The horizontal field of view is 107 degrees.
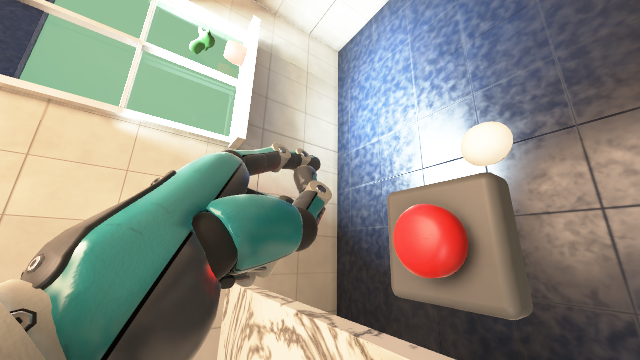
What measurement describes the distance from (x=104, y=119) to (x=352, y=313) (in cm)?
175.7

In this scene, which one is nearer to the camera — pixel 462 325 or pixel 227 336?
pixel 227 336

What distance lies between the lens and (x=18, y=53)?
103.5cm

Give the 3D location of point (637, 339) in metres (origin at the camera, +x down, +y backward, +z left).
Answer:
(0.446, -0.666, -0.887)

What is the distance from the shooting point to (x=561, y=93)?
2.940ft

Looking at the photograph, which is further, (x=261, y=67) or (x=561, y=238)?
(x=261, y=67)

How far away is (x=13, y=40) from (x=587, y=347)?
8.031 feet

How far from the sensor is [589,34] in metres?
0.863

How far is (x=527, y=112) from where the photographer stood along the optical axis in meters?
0.972

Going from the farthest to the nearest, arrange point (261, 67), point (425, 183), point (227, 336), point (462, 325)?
point (261, 67) → point (425, 183) → point (462, 325) → point (227, 336)

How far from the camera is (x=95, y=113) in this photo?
3.767 ft

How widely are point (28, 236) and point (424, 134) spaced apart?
185.6 centimetres

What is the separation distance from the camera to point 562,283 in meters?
0.804

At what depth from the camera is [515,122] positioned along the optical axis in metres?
1.000

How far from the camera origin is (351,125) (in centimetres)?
192.4

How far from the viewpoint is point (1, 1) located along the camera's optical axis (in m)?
1.040

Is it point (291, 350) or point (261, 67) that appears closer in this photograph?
point (291, 350)

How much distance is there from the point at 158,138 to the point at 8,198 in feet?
1.889

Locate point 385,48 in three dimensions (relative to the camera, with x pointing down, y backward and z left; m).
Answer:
(-0.969, -1.758, -0.483)

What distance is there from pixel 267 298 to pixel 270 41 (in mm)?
1887

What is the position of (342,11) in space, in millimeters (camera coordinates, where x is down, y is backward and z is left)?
(-1357, -1921, -181)

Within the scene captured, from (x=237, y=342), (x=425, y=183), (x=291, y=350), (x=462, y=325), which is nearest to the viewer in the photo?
(x=291, y=350)

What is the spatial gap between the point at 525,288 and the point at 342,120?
76.61 inches
